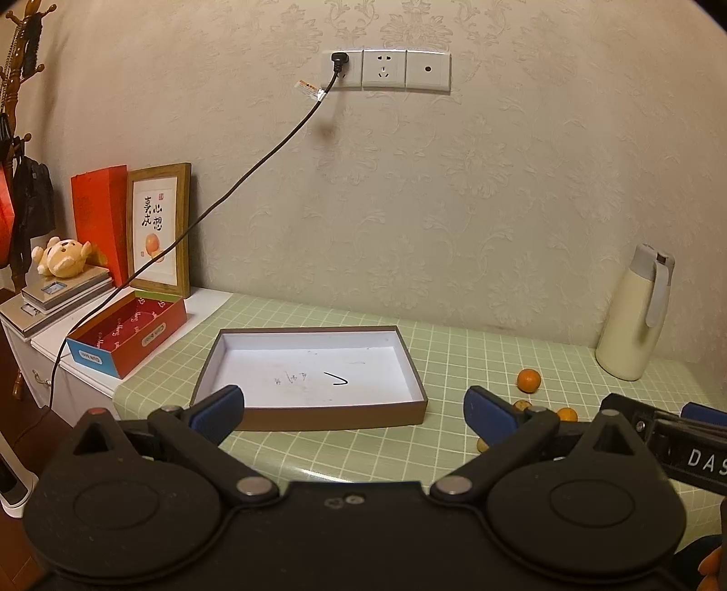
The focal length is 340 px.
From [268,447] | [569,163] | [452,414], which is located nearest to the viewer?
[268,447]

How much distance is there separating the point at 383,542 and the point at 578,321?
79.1cm

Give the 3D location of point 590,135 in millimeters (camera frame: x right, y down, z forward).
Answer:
(468, -347, 493)

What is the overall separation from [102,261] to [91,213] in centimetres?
15.6

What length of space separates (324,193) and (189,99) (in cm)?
45.5

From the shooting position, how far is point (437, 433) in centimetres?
45.0

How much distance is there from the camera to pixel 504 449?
7.2cm

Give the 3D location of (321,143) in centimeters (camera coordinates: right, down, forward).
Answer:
(-7.6, -34.4, 65.0)

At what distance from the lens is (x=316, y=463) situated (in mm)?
395

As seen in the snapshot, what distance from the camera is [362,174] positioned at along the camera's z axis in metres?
0.658

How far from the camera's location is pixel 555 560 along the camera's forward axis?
3.5 centimetres

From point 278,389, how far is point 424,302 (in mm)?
380

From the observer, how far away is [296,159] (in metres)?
0.676

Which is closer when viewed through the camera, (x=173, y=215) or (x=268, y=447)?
(x=268, y=447)

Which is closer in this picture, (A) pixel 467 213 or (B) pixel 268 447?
(B) pixel 268 447

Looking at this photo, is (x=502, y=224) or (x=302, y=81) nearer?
(x=302, y=81)

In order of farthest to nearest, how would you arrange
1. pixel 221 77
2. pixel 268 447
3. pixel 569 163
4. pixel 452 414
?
pixel 221 77
pixel 569 163
pixel 452 414
pixel 268 447

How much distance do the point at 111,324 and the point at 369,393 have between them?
60.0 cm

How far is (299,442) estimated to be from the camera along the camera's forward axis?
425mm

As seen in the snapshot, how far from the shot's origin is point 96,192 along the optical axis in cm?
73.1

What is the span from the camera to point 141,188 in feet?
2.477

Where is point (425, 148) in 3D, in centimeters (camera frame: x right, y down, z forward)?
(13.3, -31.4, 60.6)

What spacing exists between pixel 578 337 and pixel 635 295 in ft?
0.675
